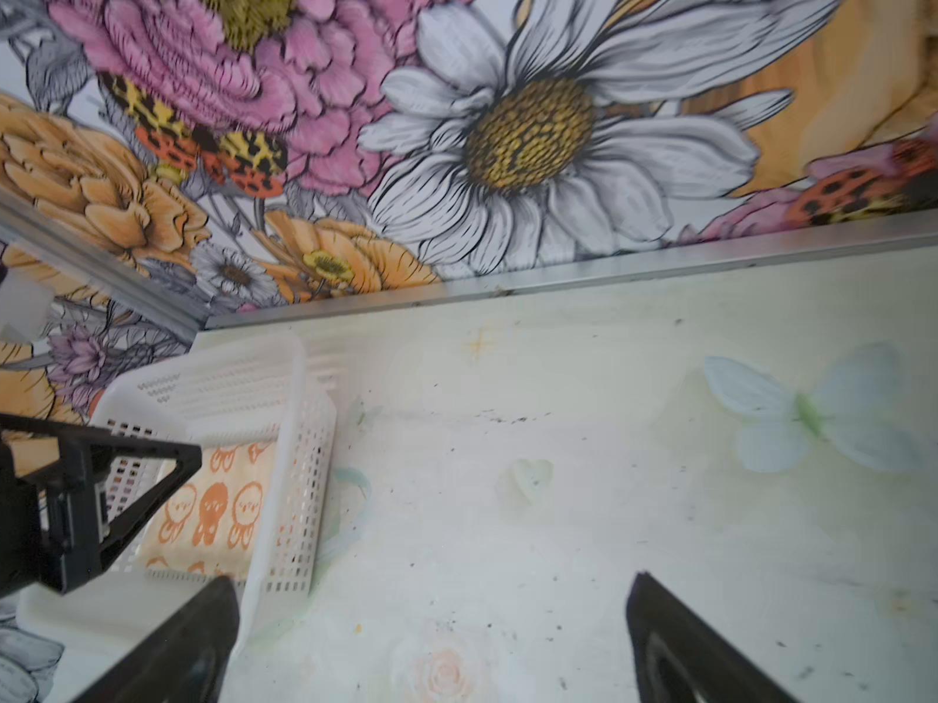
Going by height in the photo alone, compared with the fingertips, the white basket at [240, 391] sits higher.
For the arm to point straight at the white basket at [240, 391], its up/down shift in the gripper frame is 0.142 metres down.
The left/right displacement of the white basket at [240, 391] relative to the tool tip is 0.221 metres left.
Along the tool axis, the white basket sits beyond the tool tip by 0.348 metres.
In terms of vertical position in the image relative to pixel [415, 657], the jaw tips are further up.
